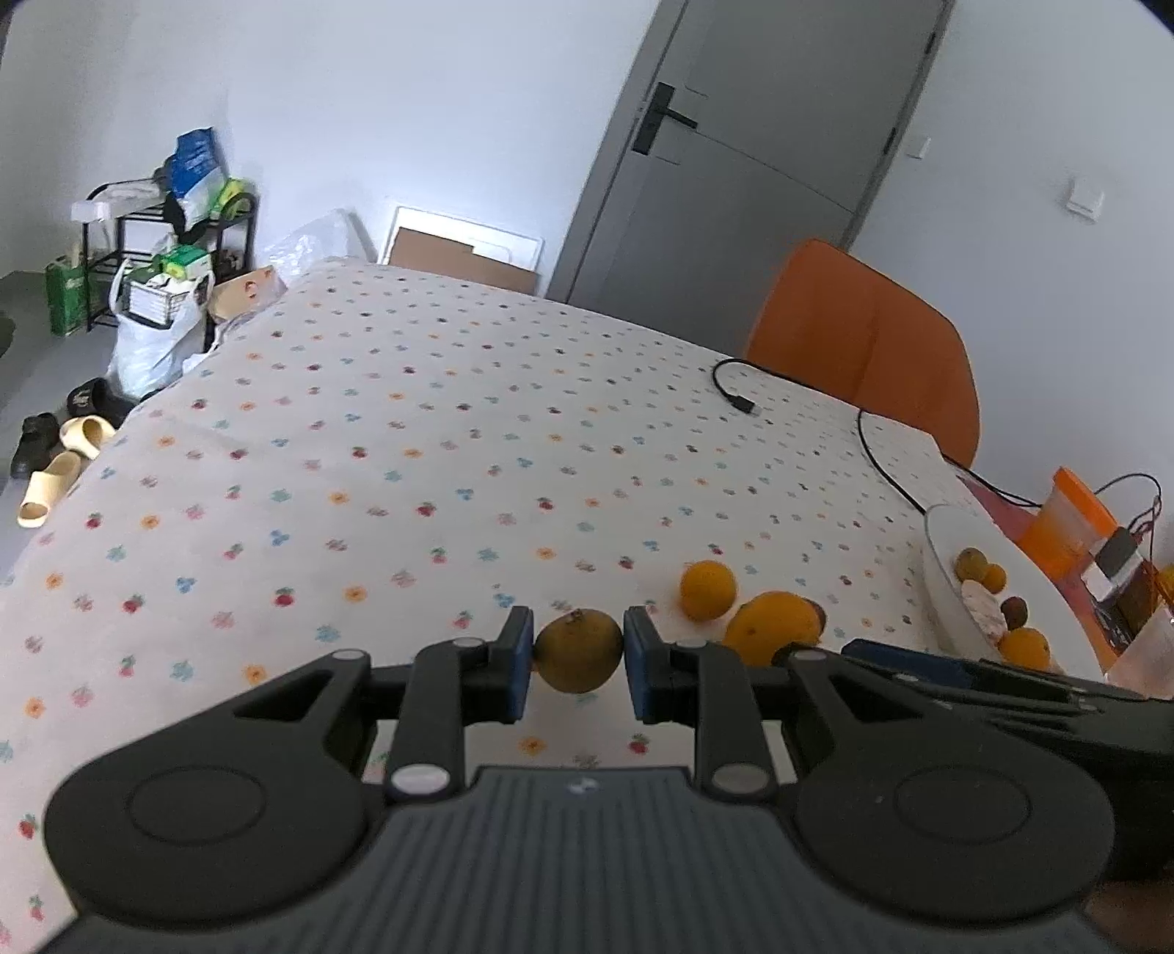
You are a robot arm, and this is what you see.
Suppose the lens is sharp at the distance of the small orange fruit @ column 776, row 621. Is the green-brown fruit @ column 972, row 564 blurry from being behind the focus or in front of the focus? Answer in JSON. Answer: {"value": "behind the focus"}
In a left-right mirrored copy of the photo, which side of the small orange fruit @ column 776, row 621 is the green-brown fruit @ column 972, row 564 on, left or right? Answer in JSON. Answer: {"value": "left"}
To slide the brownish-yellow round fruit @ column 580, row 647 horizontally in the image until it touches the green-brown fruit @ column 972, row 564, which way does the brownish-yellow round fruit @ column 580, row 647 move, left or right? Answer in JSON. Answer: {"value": "right"}
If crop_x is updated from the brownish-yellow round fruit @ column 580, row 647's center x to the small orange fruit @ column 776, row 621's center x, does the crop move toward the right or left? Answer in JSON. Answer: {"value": "right"}
